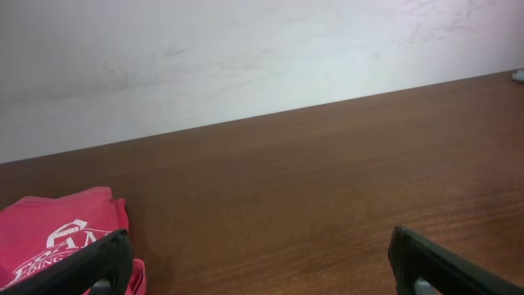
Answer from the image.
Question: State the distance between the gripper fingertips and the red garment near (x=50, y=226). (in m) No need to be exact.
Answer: 0.32 metres

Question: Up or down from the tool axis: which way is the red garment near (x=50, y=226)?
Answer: down

